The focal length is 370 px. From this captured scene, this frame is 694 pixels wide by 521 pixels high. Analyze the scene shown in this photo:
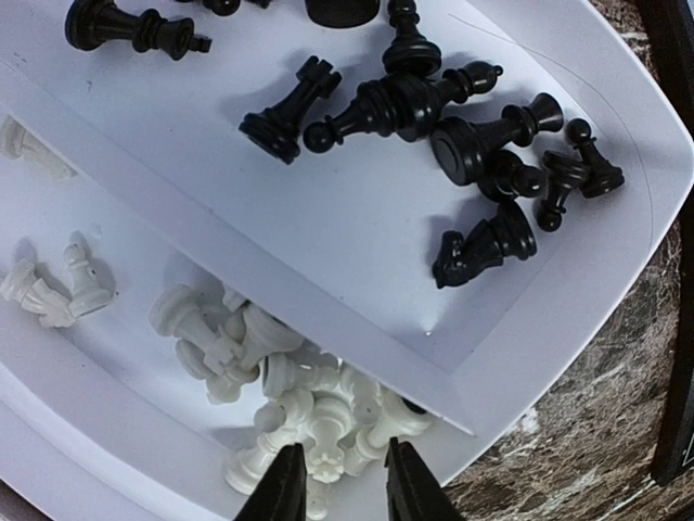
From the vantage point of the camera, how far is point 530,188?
3.28 inches

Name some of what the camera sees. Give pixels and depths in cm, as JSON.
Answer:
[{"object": "tray", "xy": [358, 261], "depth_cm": 11.0}]

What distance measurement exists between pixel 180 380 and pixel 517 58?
156 millimetres

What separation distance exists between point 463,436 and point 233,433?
85 millimetres

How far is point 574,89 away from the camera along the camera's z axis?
90 millimetres

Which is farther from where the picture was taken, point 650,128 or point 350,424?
point 350,424

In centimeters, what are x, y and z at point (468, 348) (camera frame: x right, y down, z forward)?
(4.4, 2.9, 11.8)

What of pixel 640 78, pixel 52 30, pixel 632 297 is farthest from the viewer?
pixel 632 297

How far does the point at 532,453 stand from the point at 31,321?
0.219 meters

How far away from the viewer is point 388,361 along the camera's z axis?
101mm

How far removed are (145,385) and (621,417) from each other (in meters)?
0.214

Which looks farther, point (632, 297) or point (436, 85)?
point (632, 297)

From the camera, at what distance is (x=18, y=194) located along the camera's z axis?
0.103m

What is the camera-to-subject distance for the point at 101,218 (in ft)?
0.349

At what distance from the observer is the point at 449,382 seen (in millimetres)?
115

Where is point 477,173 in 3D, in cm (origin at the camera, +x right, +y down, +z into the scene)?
(3.5, -2.2, 8.8)

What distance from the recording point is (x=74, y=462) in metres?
0.139

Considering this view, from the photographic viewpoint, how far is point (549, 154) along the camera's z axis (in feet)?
0.308
